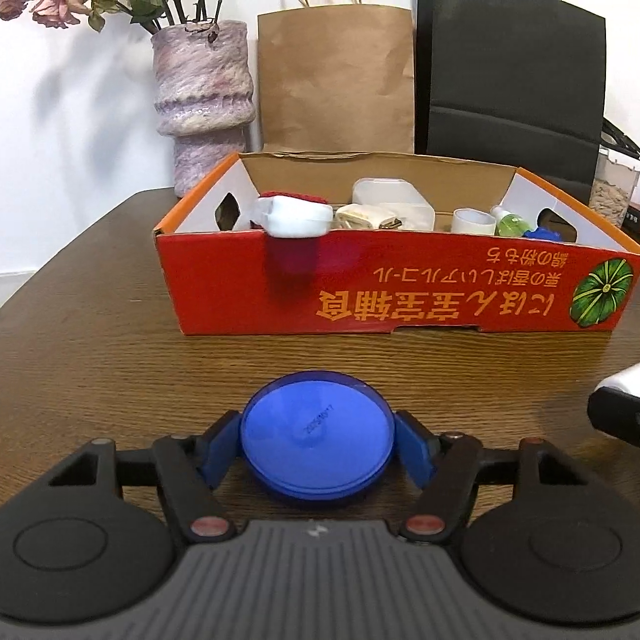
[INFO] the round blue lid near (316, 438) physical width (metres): 0.062
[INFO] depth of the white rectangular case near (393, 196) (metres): 0.335
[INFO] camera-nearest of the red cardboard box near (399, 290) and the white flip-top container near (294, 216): white flip-top container
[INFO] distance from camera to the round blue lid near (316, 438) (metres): 0.139
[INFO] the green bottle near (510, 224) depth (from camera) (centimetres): 33.1
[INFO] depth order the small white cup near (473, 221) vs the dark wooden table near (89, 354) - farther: small white cup
